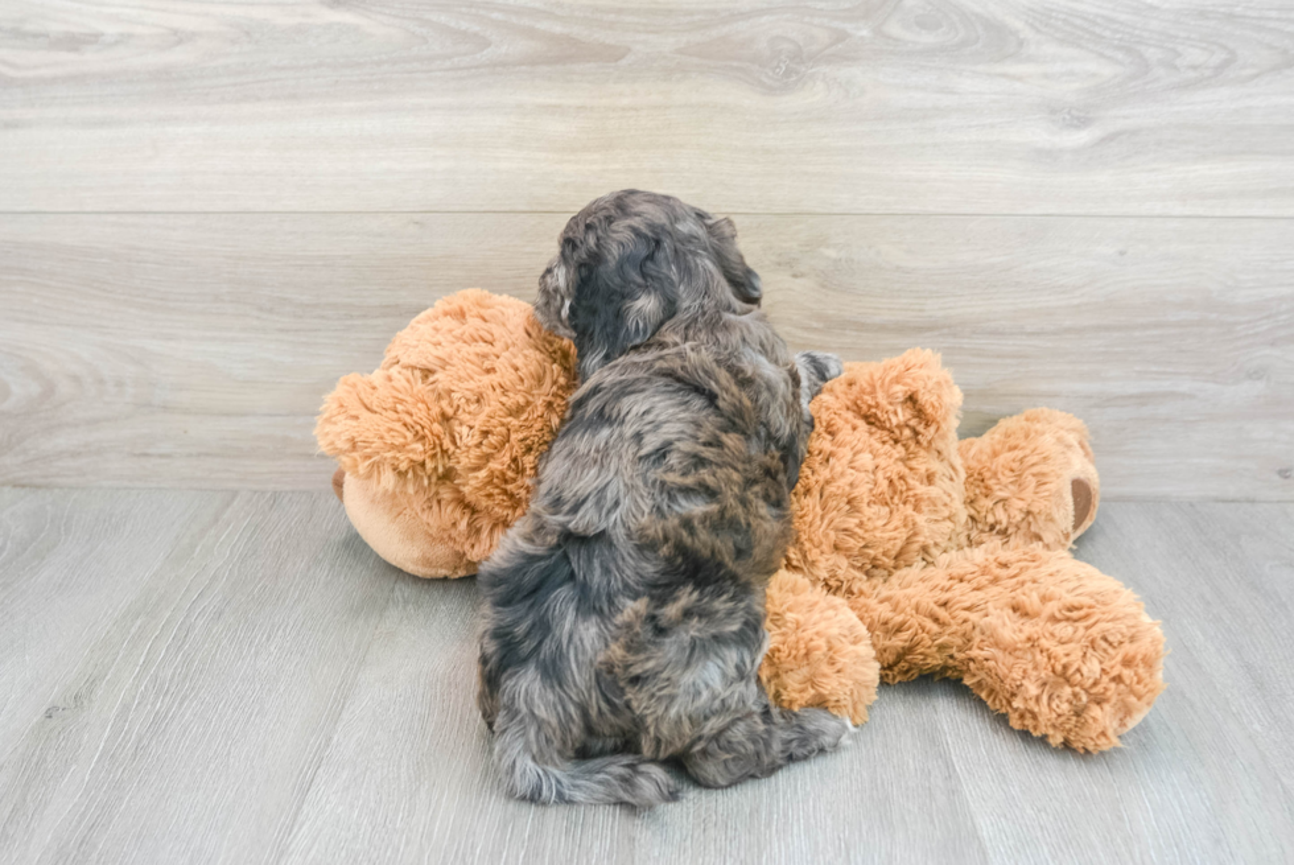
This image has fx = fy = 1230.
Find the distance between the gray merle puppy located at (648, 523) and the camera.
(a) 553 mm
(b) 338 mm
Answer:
a
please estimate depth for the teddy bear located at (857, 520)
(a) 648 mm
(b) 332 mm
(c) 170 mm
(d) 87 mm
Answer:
a
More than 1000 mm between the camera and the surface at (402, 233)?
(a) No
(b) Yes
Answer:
a
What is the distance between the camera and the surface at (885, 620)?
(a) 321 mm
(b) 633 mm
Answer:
b
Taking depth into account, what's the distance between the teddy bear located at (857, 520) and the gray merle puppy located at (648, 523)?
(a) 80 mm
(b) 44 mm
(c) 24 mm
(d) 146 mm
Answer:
d
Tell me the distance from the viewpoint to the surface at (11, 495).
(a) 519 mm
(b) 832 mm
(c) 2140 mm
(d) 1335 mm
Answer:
b
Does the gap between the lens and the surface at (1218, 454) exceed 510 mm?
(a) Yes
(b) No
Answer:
a
